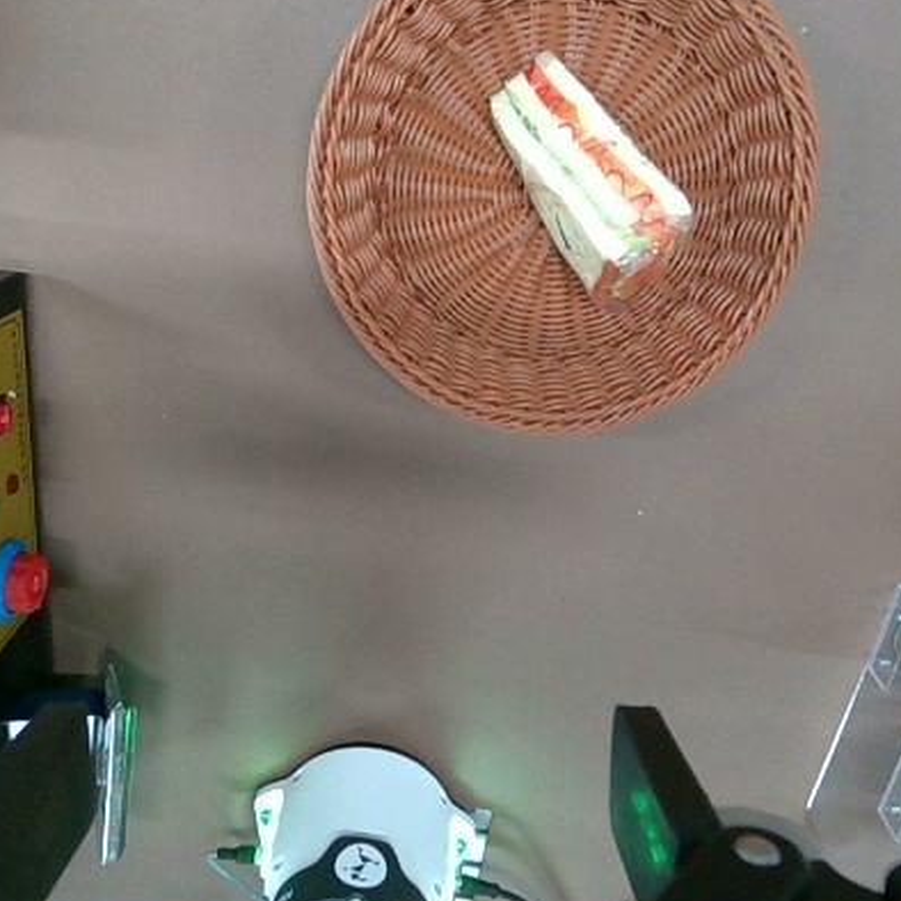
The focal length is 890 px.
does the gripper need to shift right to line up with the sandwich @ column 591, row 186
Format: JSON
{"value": true}

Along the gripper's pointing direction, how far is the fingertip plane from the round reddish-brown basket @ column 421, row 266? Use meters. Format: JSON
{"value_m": 0.429}

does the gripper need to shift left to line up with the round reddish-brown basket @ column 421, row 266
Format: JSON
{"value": false}

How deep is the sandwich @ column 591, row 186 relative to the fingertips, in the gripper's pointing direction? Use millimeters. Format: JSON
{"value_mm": 321}

